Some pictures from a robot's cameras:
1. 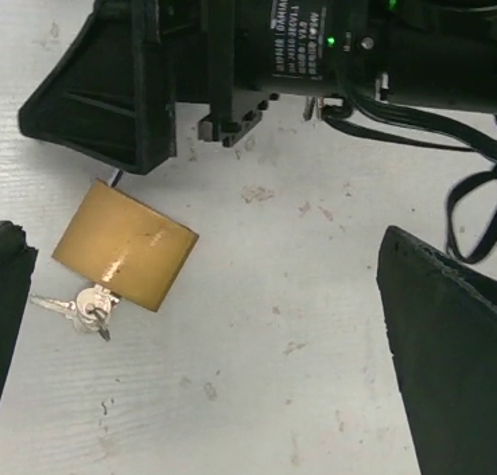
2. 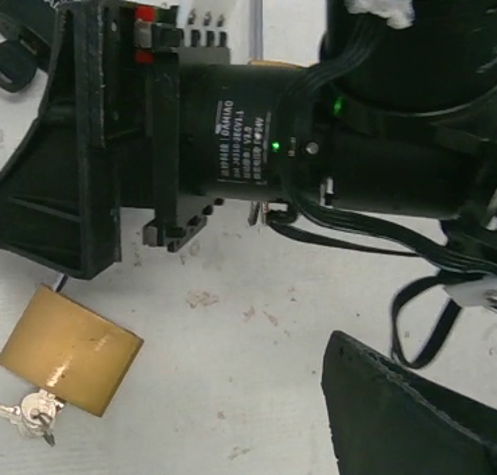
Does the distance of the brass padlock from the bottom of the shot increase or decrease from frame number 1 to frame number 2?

Decrease.

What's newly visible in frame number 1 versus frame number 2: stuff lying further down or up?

Down.

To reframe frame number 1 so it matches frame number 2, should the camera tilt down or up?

Up.

